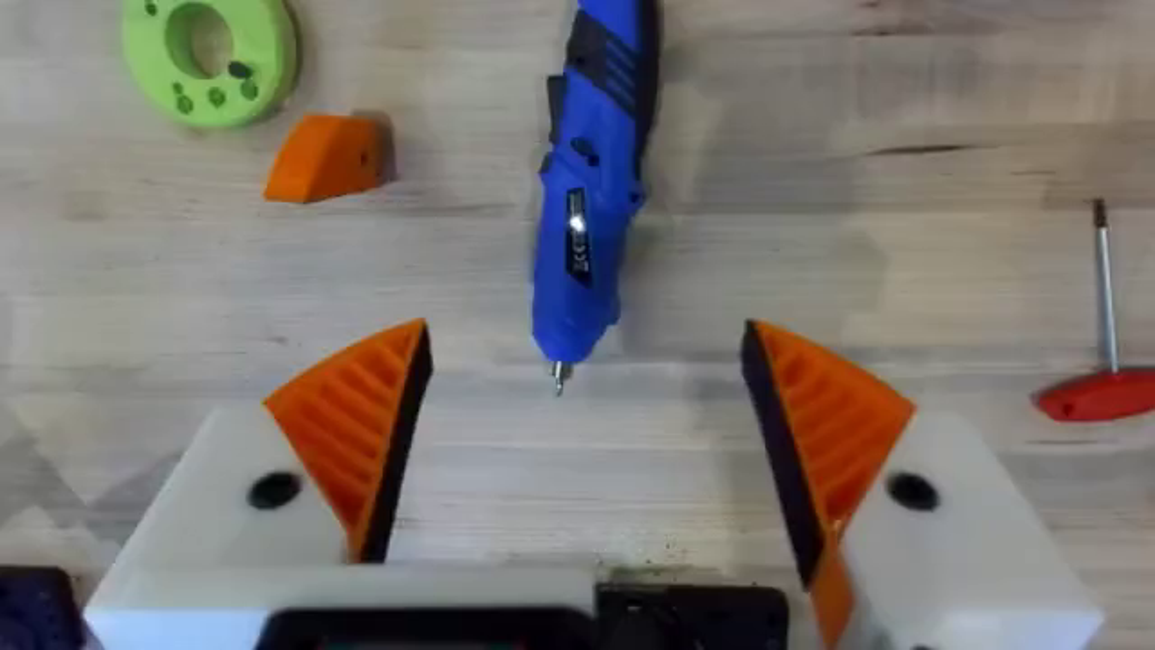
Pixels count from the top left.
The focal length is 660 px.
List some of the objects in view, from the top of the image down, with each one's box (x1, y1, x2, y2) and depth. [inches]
blue electric screwdriver: [532, 0, 661, 395], 12.7 in
green plastic ring: [123, 0, 298, 128], 13.7 in
orange plastic part: [263, 114, 390, 204], 12.1 in
red handle screwdriver: [1036, 199, 1155, 422], 14.5 in

